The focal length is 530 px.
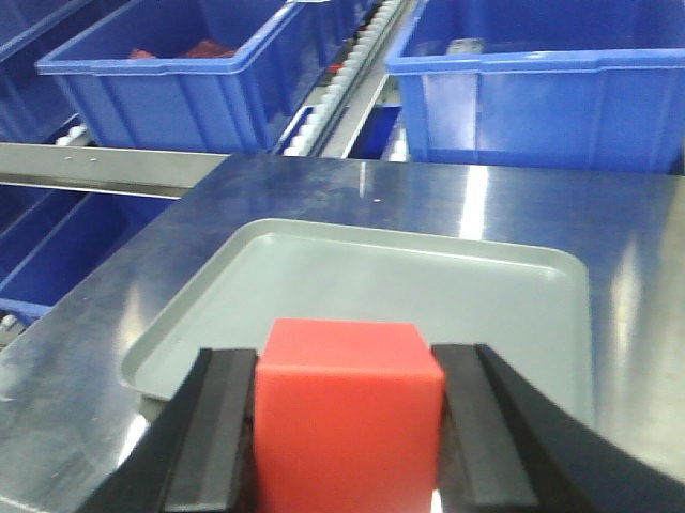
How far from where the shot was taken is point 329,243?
0.534m

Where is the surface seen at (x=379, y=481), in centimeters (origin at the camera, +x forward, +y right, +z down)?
(10.4, 0.8, 4.7)

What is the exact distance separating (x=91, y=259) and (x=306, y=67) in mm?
769

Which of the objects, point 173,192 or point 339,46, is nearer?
point 173,192

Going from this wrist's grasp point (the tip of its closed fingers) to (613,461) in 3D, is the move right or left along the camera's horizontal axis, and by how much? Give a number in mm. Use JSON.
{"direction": "right", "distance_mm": 39}

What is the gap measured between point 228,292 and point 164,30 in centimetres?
75.3

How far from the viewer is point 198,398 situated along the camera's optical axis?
9.6cm

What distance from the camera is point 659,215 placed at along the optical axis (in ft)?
1.686

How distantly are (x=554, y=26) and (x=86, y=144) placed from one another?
2.787 ft

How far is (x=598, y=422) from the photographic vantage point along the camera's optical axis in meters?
0.343

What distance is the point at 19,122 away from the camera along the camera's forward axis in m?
0.944

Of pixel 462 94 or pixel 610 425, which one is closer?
pixel 610 425

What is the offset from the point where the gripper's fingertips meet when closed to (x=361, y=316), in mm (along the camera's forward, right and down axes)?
(324, 18, 36)

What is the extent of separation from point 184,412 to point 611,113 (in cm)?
59.9

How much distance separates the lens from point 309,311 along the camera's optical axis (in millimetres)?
459

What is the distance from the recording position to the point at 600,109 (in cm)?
57.4

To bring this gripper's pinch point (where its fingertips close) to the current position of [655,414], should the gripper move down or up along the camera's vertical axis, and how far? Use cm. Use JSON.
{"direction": "down", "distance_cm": 8.2}

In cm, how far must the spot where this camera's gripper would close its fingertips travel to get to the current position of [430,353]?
2.3

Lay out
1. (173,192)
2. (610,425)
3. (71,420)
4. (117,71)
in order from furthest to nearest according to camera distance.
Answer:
(173,192) → (117,71) → (71,420) → (610,425)

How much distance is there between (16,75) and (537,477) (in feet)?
3.523

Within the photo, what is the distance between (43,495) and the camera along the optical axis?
347mm

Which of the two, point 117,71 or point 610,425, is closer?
point 610,425

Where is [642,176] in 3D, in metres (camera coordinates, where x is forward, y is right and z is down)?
(0.570, 0.322, -0.066)

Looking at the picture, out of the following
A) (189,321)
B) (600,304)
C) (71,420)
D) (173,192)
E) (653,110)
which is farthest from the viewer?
(173,192)

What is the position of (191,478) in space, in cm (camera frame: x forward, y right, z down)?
(8.0, -2.2, 3.6)

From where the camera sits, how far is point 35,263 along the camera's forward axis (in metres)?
1.180

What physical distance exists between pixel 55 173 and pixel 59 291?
1.269ft
